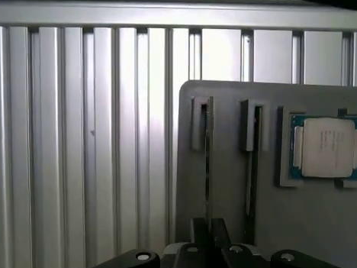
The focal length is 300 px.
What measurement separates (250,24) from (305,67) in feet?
0.176

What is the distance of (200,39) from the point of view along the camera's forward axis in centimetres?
23.0

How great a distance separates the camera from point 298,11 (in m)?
0.230

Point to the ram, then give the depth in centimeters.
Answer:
(207, 162), 21.8 centimeters

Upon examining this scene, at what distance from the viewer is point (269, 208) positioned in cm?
22.2

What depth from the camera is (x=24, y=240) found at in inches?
8.90

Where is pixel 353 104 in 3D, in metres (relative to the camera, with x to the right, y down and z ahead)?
(0.132, -0.022, 0.223)

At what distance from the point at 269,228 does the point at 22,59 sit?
22.3 cm

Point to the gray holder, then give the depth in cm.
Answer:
(307, 215), 22.2 cm

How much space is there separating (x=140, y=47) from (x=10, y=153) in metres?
0.126

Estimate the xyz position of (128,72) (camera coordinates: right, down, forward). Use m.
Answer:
(-0.038, -0.046, 0.228)

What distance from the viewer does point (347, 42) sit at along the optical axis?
23.3 centimetres

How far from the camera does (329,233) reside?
0.731 feet

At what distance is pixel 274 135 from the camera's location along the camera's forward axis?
0.723 feet

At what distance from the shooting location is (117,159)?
0.750ft

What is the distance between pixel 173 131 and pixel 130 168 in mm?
43
